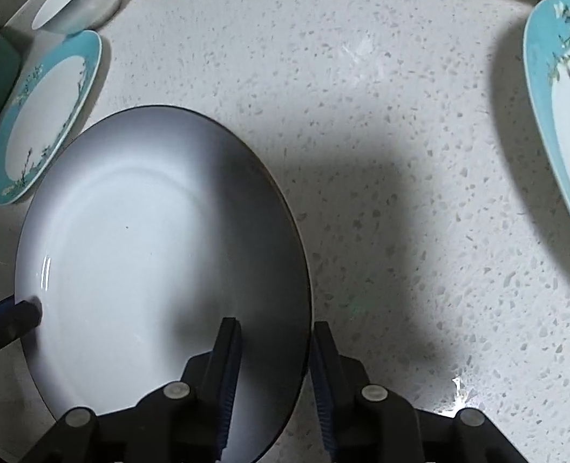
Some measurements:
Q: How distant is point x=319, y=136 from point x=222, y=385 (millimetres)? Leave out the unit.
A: 116
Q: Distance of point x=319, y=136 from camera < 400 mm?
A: yep
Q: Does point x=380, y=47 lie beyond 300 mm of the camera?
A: nope
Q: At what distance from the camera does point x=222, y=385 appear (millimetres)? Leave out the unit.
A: 81
